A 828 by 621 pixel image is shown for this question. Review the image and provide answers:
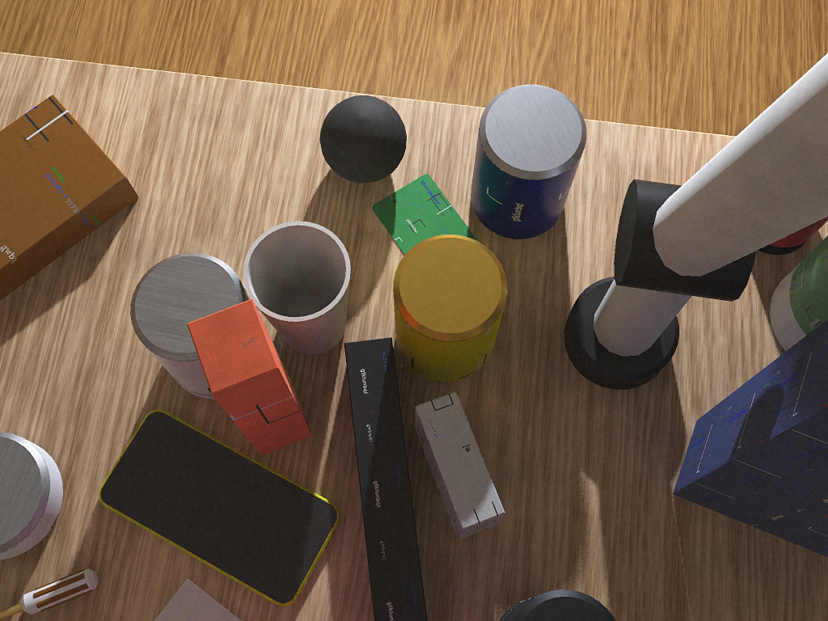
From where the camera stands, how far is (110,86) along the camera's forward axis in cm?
78.9

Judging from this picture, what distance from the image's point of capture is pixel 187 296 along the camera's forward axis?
2.006 ft

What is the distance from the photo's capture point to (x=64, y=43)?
5.358 ft

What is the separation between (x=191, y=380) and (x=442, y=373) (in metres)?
0.175

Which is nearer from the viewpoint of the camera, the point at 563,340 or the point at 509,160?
the point at 509,160

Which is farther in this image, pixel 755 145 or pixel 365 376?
pixel 365 376

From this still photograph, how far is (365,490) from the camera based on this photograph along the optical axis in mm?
639

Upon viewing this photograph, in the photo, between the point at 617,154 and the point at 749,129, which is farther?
the point at 617,154

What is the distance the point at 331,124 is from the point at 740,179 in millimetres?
406

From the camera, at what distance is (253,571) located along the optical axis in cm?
65.4

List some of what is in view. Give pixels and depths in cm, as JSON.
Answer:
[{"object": "box", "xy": [249, 377], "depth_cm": 51.9}, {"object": "can", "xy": [525, 160], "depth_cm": 64.3}]

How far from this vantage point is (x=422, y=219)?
2.456ft

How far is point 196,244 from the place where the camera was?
742mm

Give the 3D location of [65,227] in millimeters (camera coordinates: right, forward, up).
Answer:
(-261, 715, 62)

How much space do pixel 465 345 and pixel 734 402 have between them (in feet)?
0.569

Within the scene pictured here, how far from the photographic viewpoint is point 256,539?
2.169 feet

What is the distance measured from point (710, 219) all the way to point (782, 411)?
0.136 metres

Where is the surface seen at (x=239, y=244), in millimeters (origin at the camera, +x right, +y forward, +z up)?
(-136, 742, 51)
